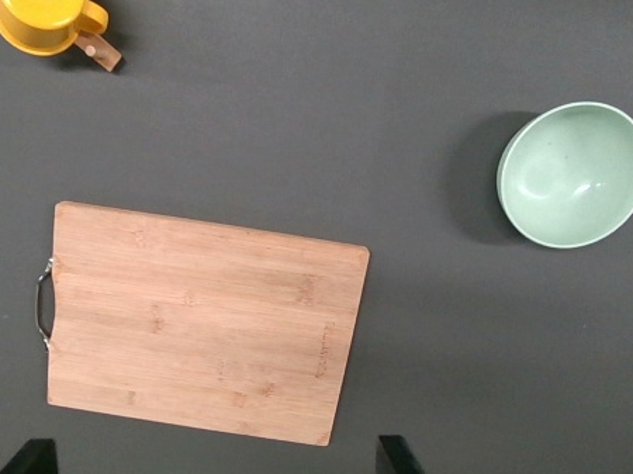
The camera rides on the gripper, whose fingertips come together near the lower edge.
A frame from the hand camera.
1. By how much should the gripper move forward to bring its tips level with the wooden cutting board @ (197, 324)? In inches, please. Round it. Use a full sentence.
Looking down the gripper's axis, the fingertips are behind the wooden cutting board @ (197, 324) by 17 in.
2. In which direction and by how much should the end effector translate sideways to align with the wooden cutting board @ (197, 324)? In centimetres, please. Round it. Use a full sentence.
The left/right displacement of the wooden cutting board @ (197, 324) relative to the tool tip is 5 cm left.
